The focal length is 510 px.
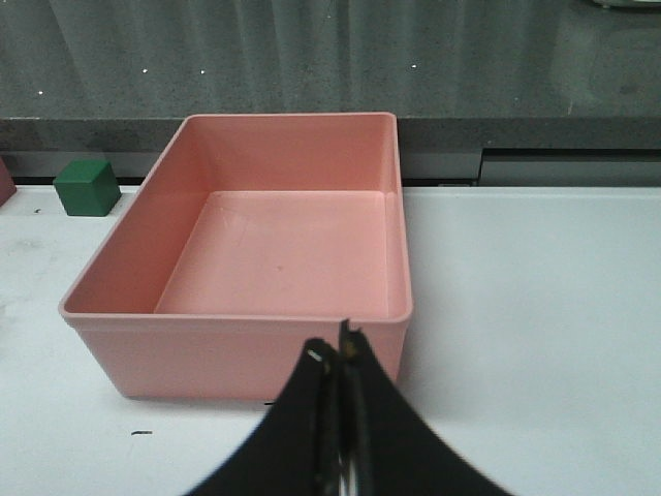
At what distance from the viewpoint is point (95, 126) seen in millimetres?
612

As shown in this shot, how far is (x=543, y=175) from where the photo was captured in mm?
615

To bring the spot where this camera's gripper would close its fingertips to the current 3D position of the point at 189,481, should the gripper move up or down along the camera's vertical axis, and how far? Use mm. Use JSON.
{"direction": "down", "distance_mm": 137}

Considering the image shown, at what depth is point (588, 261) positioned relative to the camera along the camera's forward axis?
512 mm

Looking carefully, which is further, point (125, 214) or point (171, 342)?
point (125, 214)

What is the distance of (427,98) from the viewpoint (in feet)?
2.008

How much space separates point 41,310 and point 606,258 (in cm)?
55.6

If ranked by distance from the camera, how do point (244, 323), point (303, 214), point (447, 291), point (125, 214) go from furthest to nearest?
1. point (303, 214)
2. point (447, 291)
3. point (125, 214)
4. point (244, 323)

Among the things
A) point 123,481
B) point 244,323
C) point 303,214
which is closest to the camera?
point 244,323

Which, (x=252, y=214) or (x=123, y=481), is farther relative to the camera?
(x=252, y=214)

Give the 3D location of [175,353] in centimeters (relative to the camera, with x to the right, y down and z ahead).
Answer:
(-10.8, 8.3, 36.1)

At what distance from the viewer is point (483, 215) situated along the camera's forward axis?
57.9 centimetres

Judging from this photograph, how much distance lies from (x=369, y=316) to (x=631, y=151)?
37.8 centimetres

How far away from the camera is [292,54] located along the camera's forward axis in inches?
29.81

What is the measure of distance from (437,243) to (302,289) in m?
0.157

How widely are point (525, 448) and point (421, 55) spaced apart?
0.550m

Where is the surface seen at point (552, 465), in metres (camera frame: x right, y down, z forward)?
(0.154, 0.157, 0.351)

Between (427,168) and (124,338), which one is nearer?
(124,338)

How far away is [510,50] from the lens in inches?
28.71

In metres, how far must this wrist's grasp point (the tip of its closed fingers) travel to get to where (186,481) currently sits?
0.292

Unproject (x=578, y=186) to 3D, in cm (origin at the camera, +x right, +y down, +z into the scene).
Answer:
(30.4, -6.0, 61.9)

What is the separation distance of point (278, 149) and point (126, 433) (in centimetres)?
33.8

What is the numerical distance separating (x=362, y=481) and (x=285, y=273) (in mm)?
448

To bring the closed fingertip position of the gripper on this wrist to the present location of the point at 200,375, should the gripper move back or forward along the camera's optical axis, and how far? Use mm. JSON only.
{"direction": "forward", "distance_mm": 261}

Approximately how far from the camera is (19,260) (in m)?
0.554

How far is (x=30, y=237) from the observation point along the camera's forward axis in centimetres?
58.6

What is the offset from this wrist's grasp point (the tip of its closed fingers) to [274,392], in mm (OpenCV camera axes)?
(-43, 86, 269)
